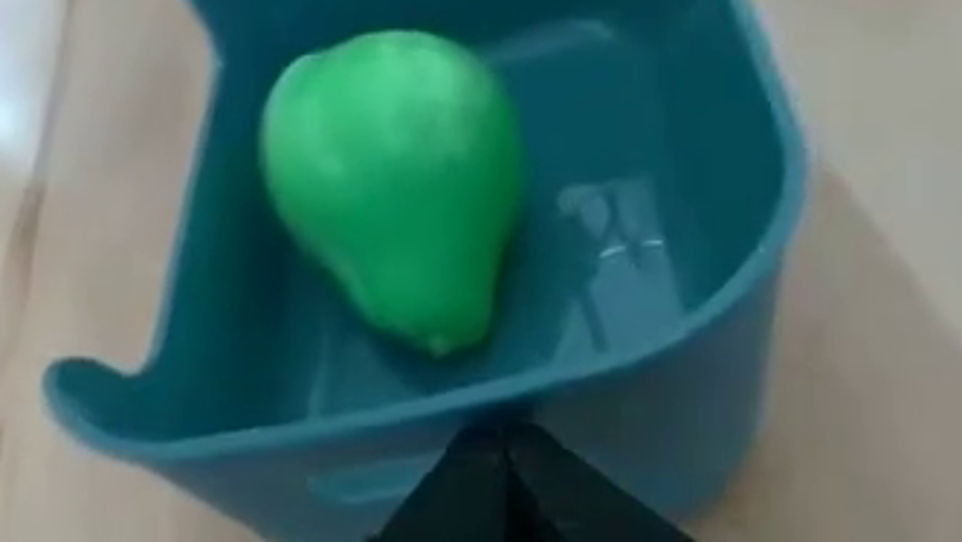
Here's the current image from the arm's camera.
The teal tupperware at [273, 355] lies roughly 0.087 meters from the fingertips.
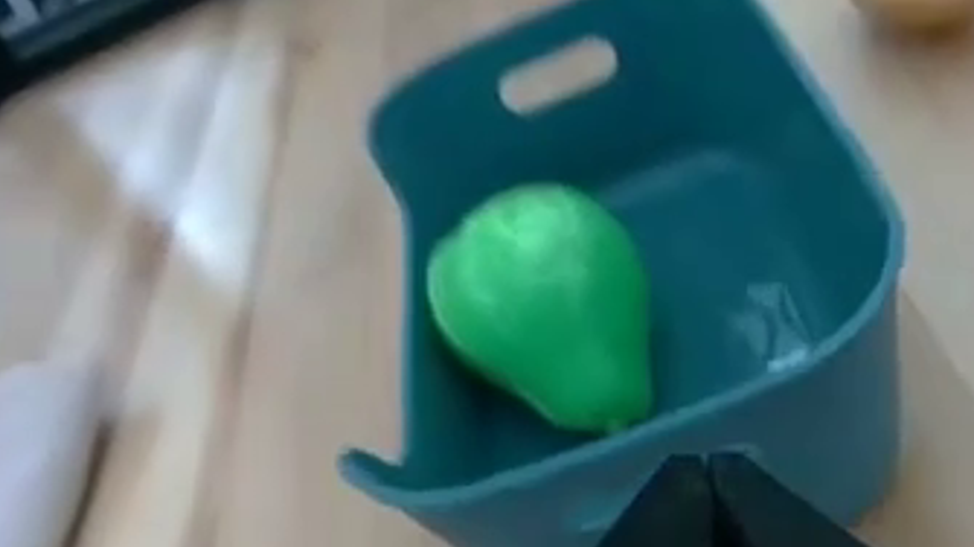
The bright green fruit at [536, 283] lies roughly 0.103 meters from the fingertips.
